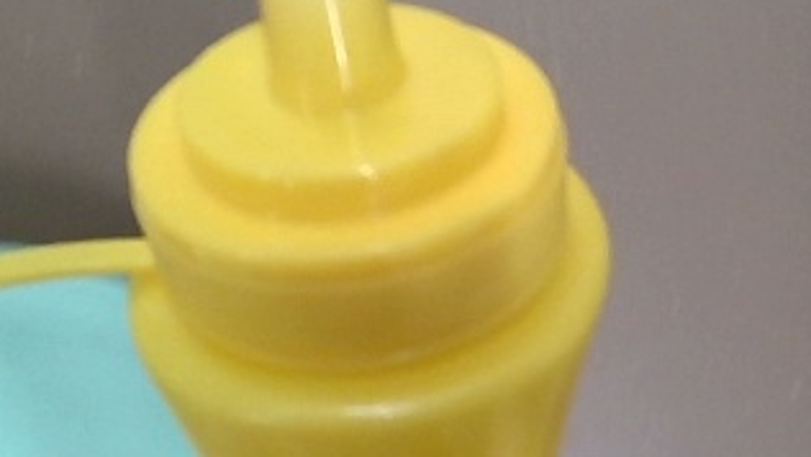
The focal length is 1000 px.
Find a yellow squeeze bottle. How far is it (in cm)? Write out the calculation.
Location: (370, 296)
Opposite edges: (156, 265), (579, 362)
Apparent size = √((579 − 156)² + (362 − 265)²) = 434 px
True size ≈ 3.7 cm
Depth = focal length × true size / apparent size = 1000 × 3.7 / 434 = 8.5 cm
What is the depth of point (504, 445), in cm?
9.0
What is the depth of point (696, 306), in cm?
34.5
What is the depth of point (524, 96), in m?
0.09
